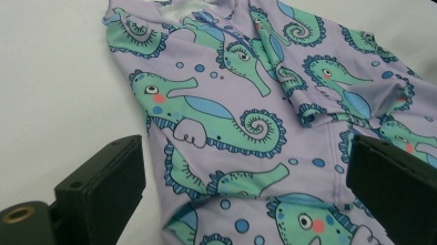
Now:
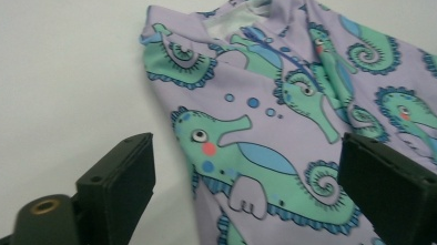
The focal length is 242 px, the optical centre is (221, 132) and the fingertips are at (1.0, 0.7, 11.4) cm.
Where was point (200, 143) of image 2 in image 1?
[151, 94]
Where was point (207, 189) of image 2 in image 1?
[157, 125]
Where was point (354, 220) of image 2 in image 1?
[277, 148]
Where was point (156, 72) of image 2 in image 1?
[117, 46]
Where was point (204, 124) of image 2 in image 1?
[156, 82]
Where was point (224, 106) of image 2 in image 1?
[175, 71]
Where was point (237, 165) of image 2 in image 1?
[183, 111]
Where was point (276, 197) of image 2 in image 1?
[215, 134]
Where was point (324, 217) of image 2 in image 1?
[253, 147]
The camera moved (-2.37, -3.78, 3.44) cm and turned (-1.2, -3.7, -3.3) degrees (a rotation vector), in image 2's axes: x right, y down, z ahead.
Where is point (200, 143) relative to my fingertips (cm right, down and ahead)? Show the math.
In image 1: (151, 94)
Lens distortion: small
Without the rotation = (151, 94) rotated by (1.2, 3.7, 3.3) degrees = (170, 86)
Shift in y = 86 − 143 = -57 px
Pixels from centre = 86 − 132 = -46 px
Depth = (focal length × move down − pixels from centre × move ahead) ÷ shift = (242 × (-3.78) − (-46) × 3.44) ÷ (-57) = (-914.76 − (-158.24)) ÷ (-57) = -756.52 ÷ (-57) = 13.3 cm
Right of the camera = (x − centre x) × depth ÷ focal length = (200 − 221) × 13.3 ÷ 242 = -1.2 cm
Down from the camera = (y − centre y) × depth ÷ focal length = (143 − 132) × 13.3 ÷ 242 = 0.6 cm
Offset = (right, down, depth) − fingertips = (-1.2, 0.6, 13.3) − (1.0, 0.7, 11.4) = (-2.2, -0.1, 1.9) cm
Between the fingers? no
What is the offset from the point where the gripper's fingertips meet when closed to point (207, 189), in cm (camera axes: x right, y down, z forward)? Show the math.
In image 1: (157, 125)
Lens distortion: small
Without the rotation = (157, 125) rotated by (1.2, 3.7, 3.3) degrees = (174, 117)
Shift in y = 117 − 189 = -72 px
Pixels from centre = 117 − 132 = -15 px
Depth = (focal length × move down − pixels from centre × move ahead) ÷ shift = (242 × (-3.78) − (-15) × 3.44) ÷ (-72) = (-914.76 − (-51.6)) ÷ (-72) = -863.16 ÷ (-72) = 12.0 cm
Right of the camera = (x − centre x) × depth ÷ focal length = (207 − 221) × 12.0 ÷ 242 = -0.7 cm
Down from the camera = (y − centre y) × depth ÷ focal length = (189 − 132) × 12.0 ÷ 242 = 2.8 cm
Offset = (right, down, depth) − fingertips = (-0.7, 2.8, 12.0) − (1.0, 0.7, 11.4) = (-1.7, 2.1, 0.6) cm
Between the fingers? no
